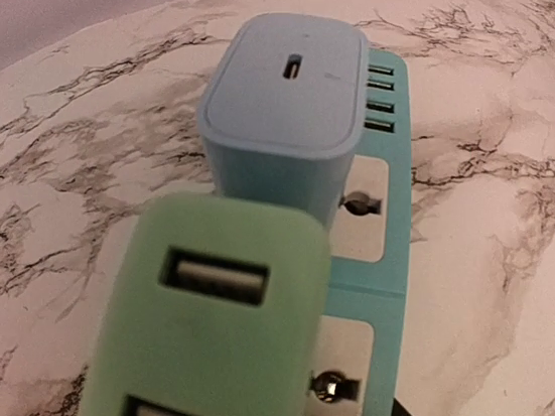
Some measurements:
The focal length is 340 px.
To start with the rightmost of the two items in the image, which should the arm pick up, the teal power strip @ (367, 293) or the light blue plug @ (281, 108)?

The teal power strip

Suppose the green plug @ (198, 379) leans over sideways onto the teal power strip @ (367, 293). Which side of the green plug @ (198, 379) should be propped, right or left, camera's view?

Right

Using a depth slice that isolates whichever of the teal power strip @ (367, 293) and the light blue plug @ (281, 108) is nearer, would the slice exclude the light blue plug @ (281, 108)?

No

